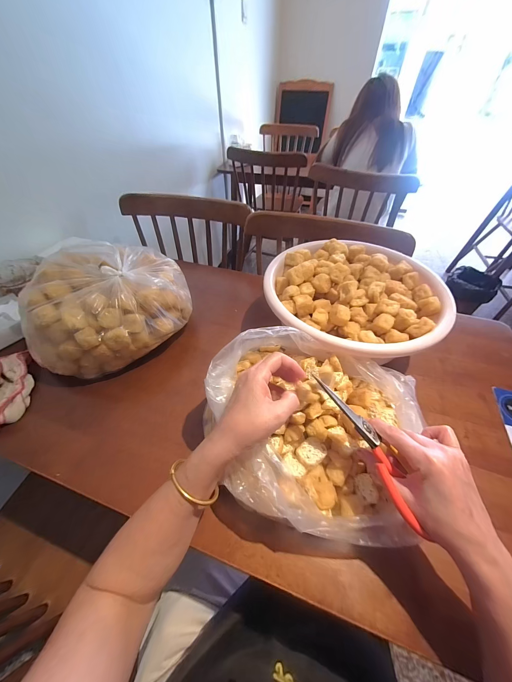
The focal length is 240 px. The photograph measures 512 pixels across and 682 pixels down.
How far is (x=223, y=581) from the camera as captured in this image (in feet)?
1.434

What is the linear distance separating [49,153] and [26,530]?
1.060 m

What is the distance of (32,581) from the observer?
0.517 m

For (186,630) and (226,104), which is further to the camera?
(226,104)

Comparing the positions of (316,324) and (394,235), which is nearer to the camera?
(316,324)

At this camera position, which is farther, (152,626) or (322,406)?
(152,626)

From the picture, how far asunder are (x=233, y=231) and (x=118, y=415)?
25.38 inches

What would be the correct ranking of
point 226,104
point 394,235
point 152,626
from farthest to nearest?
1. point 226,104
2. point 394,235
3. point 152,626

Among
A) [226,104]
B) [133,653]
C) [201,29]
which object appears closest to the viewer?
[133,653]

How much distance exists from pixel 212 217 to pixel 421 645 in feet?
3.135

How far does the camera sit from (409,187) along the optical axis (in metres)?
1.076

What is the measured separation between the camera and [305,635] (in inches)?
14.60

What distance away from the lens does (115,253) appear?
17.22 inches

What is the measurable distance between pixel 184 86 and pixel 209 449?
1.599 meters

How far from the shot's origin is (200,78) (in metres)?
1.203

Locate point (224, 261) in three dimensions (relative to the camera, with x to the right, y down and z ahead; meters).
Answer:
(-0.113, -0.288, 0.874)

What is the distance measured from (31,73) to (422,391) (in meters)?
1.291

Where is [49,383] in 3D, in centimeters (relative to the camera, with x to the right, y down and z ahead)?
(-40.4, 8.3, 47.1)

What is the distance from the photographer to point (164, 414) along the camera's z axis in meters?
0.421

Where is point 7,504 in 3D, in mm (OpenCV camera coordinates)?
(-614, 406, 597)

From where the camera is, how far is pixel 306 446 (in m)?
0.321

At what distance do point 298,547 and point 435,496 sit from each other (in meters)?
0.179

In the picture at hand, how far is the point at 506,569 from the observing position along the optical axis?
0.679ft
